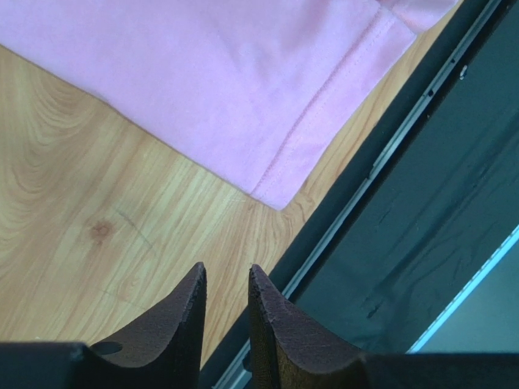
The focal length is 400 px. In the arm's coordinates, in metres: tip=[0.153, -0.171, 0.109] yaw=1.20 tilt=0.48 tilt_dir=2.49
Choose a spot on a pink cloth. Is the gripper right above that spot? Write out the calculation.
Pink cloth: pixel (243, 77)
Going straight down, the gripper lands at: (203, 186)
Gap right in the image ≈ 0.023 m
Gap up in the image ≈ 0.063 m
Image right, in the arm's axes = (cos(yaw), sin(yaw)) = (cos(1.20), sin(1.20)) = (0.362, 0.932)
Image up, in the arm's axes = (-sin(yaw), cos(yaw)) = (-0.932, 0.362)
Move = gap right · image right + gap up · image up = 0.023 · (0.362, 0.932) + 0.063 · (-0.932, 0.362) = (-0.050, 0.044) m
New position = tip + move = (0.153, -0.171) + (-0.050, 0.044) = (0.103, -0.127) m
Length of the move = √((-0.050)² + 0.044²) = 0.067 m
Lined up (within 0.02 m)? 0.067 ≥ 0.02, so no
